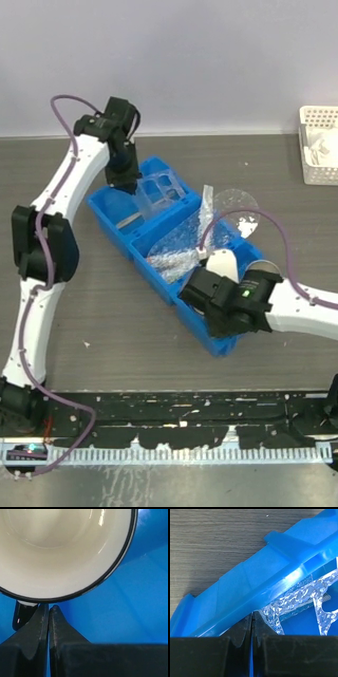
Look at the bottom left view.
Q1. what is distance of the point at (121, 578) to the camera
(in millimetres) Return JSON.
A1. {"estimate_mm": 200}

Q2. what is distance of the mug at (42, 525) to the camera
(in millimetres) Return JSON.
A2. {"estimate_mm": 124}

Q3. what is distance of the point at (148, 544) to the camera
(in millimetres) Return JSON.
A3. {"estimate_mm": 216}

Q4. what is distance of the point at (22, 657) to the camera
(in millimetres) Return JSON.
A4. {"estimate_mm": 40}

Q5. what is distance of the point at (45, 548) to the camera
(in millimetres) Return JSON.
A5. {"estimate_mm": 124}

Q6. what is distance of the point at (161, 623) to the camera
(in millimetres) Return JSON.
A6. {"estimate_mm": 160}

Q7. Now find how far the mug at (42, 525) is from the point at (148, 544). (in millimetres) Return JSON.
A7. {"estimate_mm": 125}

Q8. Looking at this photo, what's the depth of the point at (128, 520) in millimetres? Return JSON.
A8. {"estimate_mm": 103}

